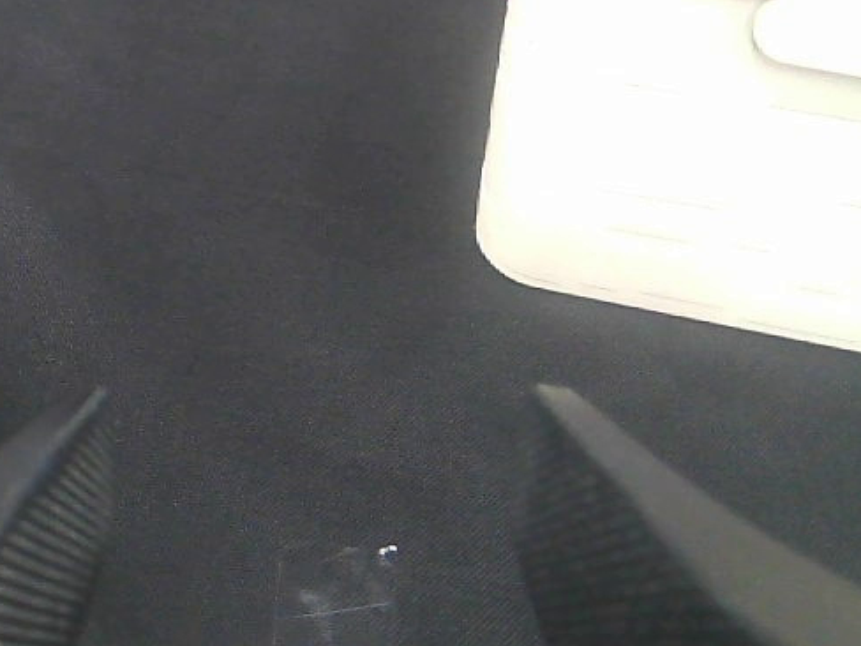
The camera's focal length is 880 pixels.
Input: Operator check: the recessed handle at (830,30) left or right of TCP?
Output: right
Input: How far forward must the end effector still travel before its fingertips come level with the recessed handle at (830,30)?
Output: 0.171 m
